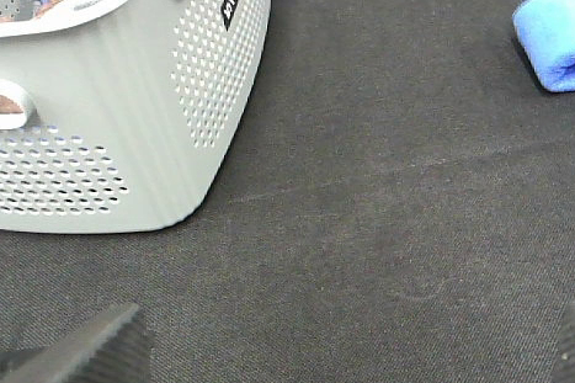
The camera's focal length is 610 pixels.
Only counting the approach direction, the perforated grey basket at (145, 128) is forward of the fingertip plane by 0.24m.
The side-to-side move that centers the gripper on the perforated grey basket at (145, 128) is 0.11m left.
